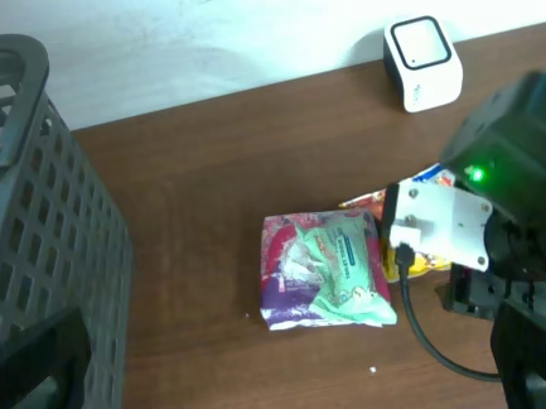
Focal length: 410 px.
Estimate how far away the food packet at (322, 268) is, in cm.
43.7
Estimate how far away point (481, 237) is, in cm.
28.8
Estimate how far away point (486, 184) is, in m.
0.215
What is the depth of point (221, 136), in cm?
65.1
